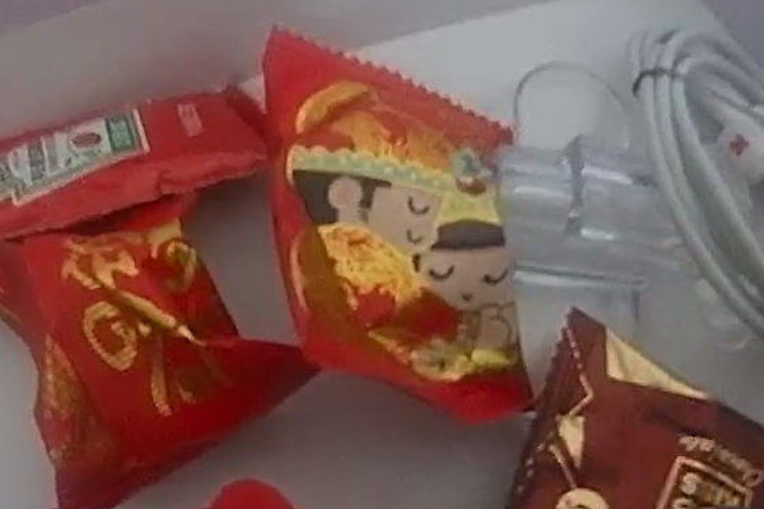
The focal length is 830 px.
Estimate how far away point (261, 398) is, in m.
0.132
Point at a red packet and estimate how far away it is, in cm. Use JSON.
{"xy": [391, 246], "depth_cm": 13.1}
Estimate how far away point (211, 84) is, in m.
0.176
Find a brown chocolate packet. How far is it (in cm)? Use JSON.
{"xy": [633, 455], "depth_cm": 12.8}
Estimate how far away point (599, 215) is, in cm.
14.0
